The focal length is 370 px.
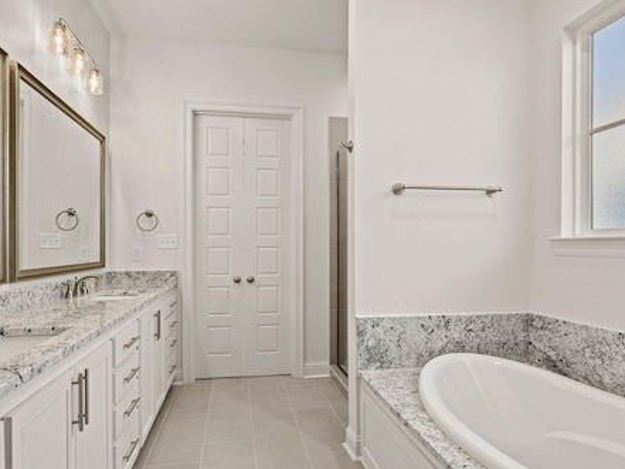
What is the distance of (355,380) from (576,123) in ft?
5.75

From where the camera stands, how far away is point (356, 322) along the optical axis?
1.97m

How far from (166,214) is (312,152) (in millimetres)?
1344

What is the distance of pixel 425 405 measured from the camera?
4.64 ft

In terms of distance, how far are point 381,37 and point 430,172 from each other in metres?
0.76

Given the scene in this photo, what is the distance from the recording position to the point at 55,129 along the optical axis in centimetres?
208

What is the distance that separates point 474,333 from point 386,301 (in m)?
0.54

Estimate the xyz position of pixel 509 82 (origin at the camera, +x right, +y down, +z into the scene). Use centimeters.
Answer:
(110, -85, 220)

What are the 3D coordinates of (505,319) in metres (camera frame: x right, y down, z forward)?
(1.07, 0.48, 2.15)

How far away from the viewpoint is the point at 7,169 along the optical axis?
1.59 m

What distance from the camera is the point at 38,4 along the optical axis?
1.94m

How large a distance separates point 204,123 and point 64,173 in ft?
4.18

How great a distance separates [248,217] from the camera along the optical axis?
324cm

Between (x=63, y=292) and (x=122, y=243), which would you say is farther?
(x=122, y=243)

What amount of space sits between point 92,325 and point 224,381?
1946 millimetres

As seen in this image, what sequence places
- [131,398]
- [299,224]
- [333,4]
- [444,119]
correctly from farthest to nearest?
[299,224]
[333,4]
[444,119]
[131,398]

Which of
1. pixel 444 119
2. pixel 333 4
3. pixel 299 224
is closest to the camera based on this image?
pixel 444 119

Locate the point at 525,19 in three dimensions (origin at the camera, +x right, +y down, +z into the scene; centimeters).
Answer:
(119, -121, 224)

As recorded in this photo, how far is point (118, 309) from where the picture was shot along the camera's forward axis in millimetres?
1706

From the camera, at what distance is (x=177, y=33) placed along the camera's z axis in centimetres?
300

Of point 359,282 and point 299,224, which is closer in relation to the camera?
point 359,282

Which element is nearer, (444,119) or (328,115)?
(444,119)

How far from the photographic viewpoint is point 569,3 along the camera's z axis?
6.54 ft
